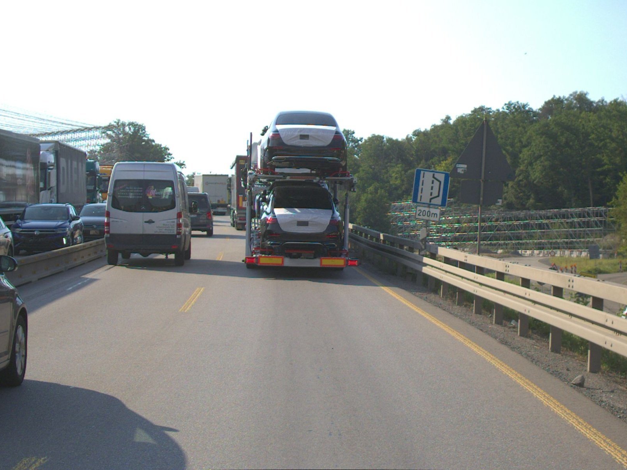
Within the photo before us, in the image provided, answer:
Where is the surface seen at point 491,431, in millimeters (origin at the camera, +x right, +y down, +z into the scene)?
(1272, 1395, 9624)

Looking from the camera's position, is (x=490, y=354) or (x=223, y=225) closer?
(x=490, y=354)

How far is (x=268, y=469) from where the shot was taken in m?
8.06

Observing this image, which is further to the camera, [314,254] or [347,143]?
[314,254]

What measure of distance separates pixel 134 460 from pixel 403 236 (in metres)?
27.3

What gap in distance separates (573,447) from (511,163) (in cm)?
1492

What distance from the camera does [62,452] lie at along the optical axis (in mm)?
8531

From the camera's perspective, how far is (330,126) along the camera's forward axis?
96.2 feet

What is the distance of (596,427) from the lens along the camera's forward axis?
9.83 metres

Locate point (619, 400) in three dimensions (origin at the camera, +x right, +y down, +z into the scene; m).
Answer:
(2.63, 1.42, 11.55)

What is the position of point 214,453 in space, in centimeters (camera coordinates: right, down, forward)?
(-63, 139, 858)

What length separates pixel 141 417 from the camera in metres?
9.93

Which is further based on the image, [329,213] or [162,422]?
[329,213]

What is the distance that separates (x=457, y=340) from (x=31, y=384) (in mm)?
6330

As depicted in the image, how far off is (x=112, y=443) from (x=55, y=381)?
325 cm

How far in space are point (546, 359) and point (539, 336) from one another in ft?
10.0

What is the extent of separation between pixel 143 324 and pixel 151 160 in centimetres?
1576

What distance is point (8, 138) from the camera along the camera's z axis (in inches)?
1616

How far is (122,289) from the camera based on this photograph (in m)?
24.5

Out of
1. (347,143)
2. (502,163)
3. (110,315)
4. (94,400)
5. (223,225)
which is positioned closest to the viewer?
(94,400)

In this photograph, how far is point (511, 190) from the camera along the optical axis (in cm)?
2351

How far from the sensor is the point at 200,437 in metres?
9.08

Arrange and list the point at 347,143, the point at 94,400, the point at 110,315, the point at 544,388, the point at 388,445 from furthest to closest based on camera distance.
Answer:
1. the point at 347,143
2. the point at 110,315
3. the point at 544,388
4. the point at 94,400
5. the point at 388,445
